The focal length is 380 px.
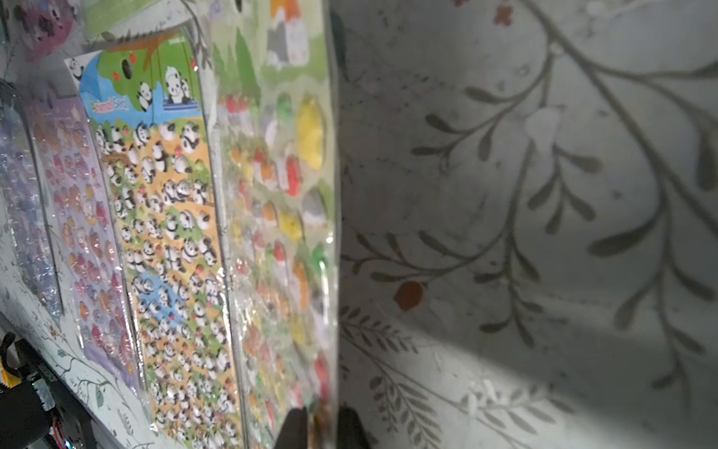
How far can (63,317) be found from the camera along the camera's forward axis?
0.321 metres

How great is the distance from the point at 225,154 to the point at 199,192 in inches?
1.11

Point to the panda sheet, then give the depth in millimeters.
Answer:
[166, 236], 186 millimeters

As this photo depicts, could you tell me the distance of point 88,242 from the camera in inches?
9.47

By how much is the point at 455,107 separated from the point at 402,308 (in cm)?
5.7

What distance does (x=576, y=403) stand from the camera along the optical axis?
0.320ft

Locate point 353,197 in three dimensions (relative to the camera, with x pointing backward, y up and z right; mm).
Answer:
(-116, 8, -2)

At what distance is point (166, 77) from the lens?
149mm

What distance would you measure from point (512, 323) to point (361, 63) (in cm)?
7.5

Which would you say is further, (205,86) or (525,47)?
(205,86)

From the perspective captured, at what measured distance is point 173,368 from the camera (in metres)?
0.218

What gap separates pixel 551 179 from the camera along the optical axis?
3.41 inches

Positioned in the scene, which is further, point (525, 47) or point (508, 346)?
point (508, 346)

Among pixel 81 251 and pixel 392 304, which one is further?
pixel 81 251

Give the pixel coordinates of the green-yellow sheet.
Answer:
(281,213)

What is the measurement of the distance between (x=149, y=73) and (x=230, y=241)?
77mm

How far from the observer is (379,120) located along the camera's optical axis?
10.4 cm

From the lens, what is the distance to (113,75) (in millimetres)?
170

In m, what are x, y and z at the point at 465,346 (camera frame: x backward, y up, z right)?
(-0.109, -0.032, 0.029)
